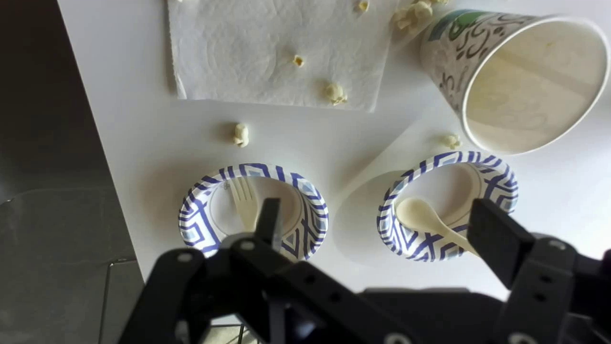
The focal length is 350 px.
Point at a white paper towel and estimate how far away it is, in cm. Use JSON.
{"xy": [238, 37], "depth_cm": 28.8}
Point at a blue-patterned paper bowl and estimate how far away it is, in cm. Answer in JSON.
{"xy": [416, 245], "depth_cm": 42.3}
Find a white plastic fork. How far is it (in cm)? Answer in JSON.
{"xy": [242, 191], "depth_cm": 36.9}
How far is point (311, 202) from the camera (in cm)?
34.8
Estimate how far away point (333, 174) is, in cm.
37.7
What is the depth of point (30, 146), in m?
0.65
